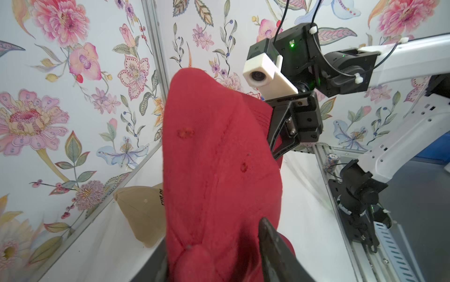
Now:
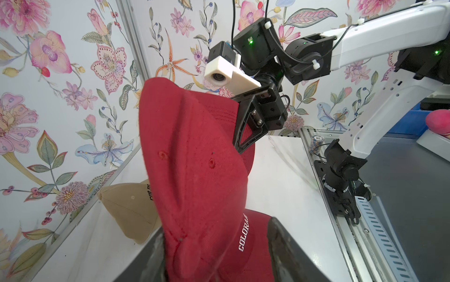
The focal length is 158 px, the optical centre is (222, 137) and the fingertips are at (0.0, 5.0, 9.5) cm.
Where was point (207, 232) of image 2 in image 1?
[225, 245]
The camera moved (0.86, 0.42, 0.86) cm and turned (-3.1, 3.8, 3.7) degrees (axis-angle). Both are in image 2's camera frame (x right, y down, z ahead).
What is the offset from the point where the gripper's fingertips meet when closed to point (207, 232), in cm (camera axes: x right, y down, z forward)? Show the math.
Same point in image 1: (225, 245)
Lens distortion: small
With the camera's turn undone = (225, 245) rotated by (3.1, -3.8, -3.7) degrees = (221, 233)
Shift in x = 221 - 207 = 14 px
Pixels from centre = 221 - 222 = -1 px
Depth = (focal length · move right - pixels from centre · move ahead) / shift = (158 · 0.86 - (-1) · 0.86) / 14 = (135.88 - (-0.86)) / 14 = 136.74 / 14 = 9.8 cm
Right of the camera ≈ -1.0 cm
Down from the camera ≈ 5.5 cm
Offset = (right, down, depth) - fingertips = (-1.0, 5.5, 9.8) - (0.0, 5.0, 9.5) = (-1.0, 0.5, 0.3) cm
If I closed now, would that point be between the fingertips? yes
